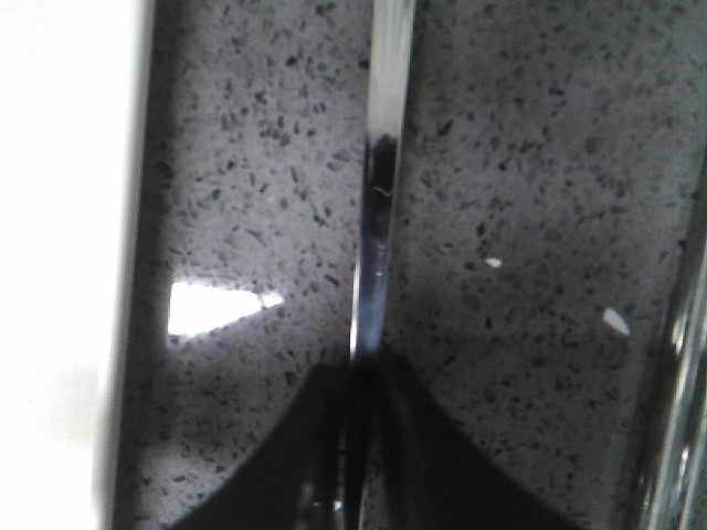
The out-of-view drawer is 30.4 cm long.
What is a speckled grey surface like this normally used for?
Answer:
It is normally used as a worktop for resting or preparing things on.
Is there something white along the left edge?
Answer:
Yes, there is something white along the left edge.
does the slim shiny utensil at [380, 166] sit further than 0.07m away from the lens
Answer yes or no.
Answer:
Yes
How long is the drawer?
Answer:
The drawer is 30.4 cm long.
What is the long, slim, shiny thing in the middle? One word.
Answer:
Utensil
